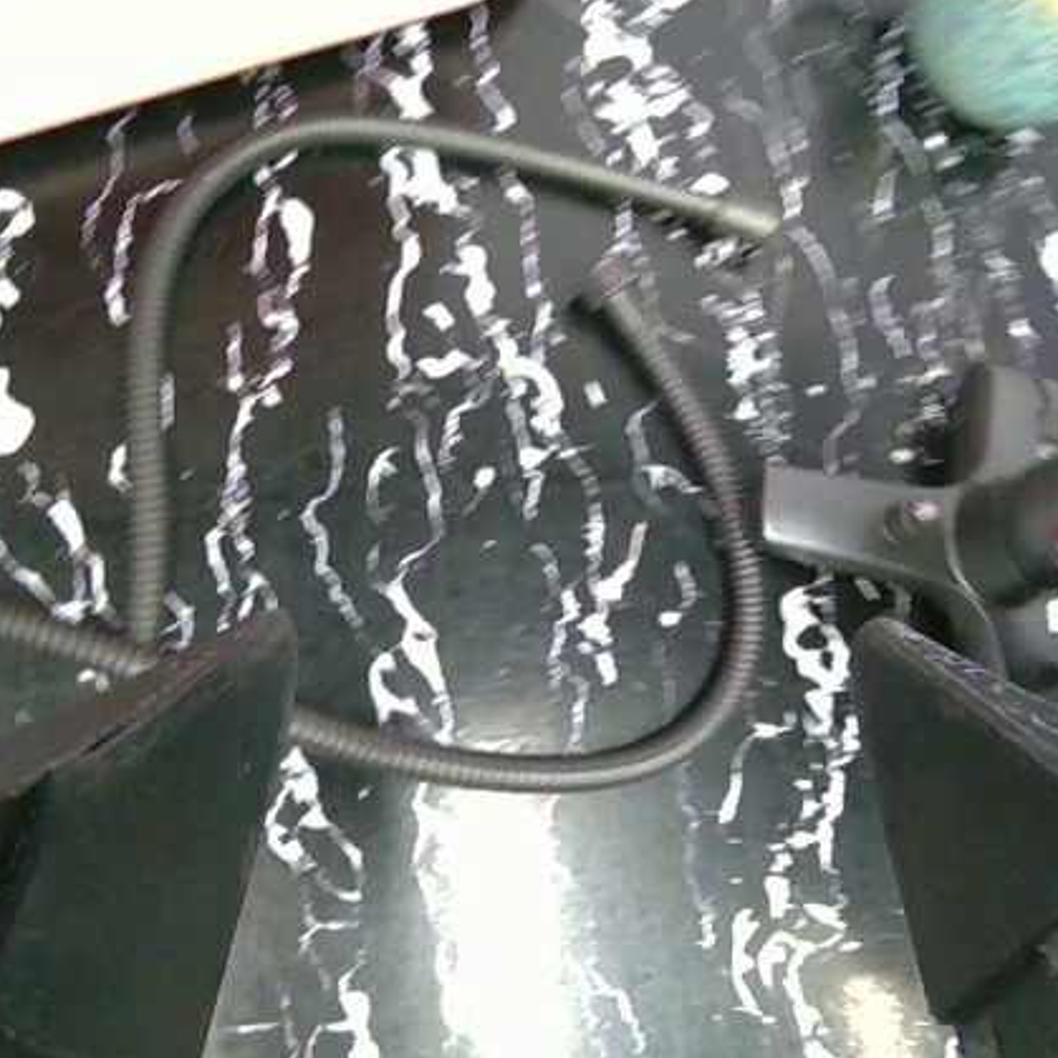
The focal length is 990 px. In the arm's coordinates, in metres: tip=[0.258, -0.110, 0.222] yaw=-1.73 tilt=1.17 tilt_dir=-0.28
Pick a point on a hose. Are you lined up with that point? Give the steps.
Hose: at (342, 741)
Spot straight below the gripper: (407, 727)
Gap right in the image ≈ -0.023 m
Gap up in the image ≈ -0.006 m
Image right, in the arm's axes = (cos(yaw), sin(yaw)) = (cos(-1.73), sin(-1.73)) = (-0.159, -0.987)
Image up, in the arm's axes = (-sin(yaw), cos(yaw)) = (0.987, -0.159)
Move = gap right * image right + gap up * image up = -0.023 * (-0.159, -0.987) + (-0.006) * (0.987, -0.159) = (-0.002, 0.024) m
Target = tip + move = (0.258, -0.110) + (-0.002, 0.024) = (0.256, -0.086) m
Length of the move = sqrt((-0.002)^2 + 0.024^2) = 0.024 m
Lined up (within 0.02 m)? 0.024 >= 0.02, so no
